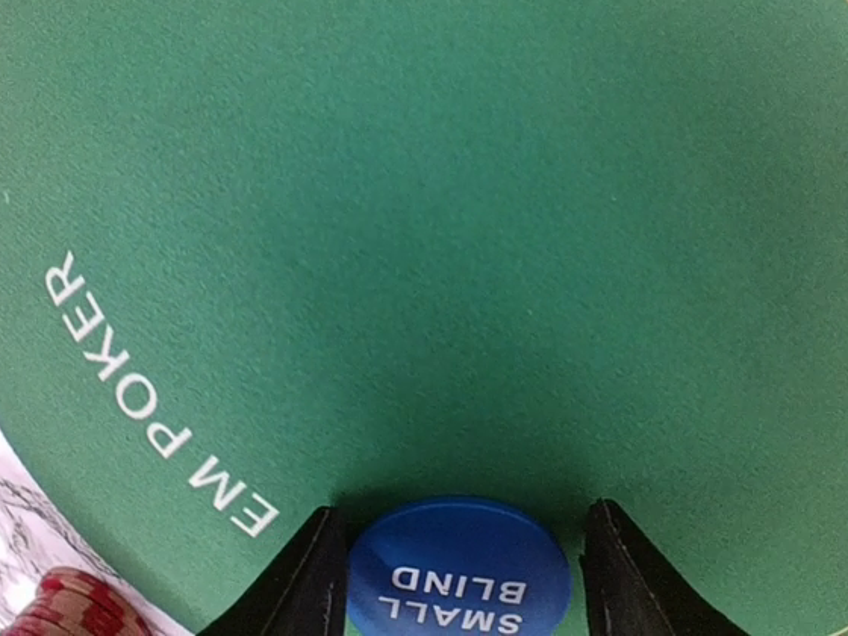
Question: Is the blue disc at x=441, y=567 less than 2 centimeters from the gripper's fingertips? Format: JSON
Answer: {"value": true}

